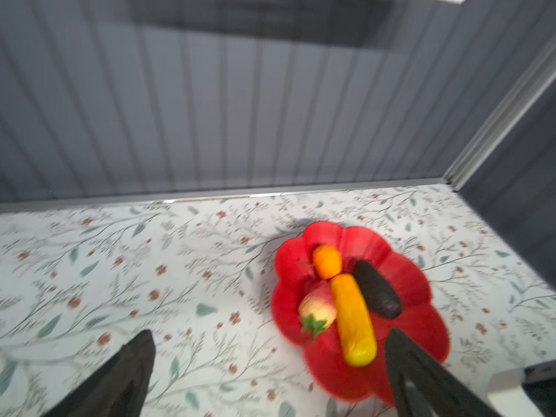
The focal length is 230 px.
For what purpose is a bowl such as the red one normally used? Holding or serving food
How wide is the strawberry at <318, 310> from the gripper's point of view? 6.0 cm
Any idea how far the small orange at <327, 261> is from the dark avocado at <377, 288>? 8.0 cm
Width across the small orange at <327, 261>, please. 4.3 cm
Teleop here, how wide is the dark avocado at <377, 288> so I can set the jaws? 4.7 cm
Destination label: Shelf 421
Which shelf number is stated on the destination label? Shelf 421
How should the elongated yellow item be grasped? It should be gripped gently across its narrow middle and lifted straight up.
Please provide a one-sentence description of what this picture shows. A scalloped container holding several items that resemble fruit or vegetables rests on a floral-patterned surface in front of a grey panelled wall, with dark gripper fingers visible at the lower edge.
